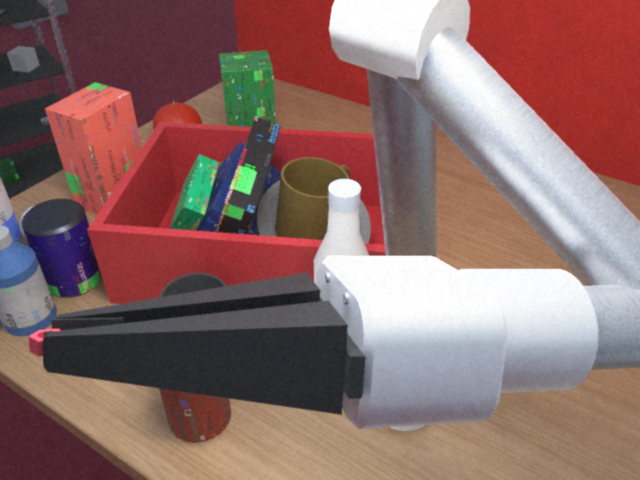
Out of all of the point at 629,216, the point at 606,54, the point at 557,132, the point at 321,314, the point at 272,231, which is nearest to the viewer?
the point at 321,314

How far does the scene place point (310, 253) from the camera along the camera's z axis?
27.26 inches

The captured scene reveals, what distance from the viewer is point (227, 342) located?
0.791ft

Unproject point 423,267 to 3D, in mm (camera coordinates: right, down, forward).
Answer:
(49, 13, 293)

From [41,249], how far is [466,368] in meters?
0.631

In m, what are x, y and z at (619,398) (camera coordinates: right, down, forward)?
(0.327, 0.173, 0.672)

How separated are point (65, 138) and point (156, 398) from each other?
0.407 meters

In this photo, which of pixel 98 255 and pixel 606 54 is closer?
pixel 98 255

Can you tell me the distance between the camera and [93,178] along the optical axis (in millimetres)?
882

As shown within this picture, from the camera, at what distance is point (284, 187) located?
0.736 m

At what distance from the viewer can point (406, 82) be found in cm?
34.8

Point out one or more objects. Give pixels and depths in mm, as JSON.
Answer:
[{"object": "box", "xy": [95, 141], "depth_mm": 853}, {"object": "mug", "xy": [302, 207], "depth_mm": 732}]

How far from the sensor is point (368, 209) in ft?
3.072

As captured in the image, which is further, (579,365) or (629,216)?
(629,216)

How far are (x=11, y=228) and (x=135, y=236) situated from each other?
27.4 cm

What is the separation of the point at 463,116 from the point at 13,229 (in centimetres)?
74.6

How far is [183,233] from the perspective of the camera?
2.313ft

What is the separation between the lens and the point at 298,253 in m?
0.695
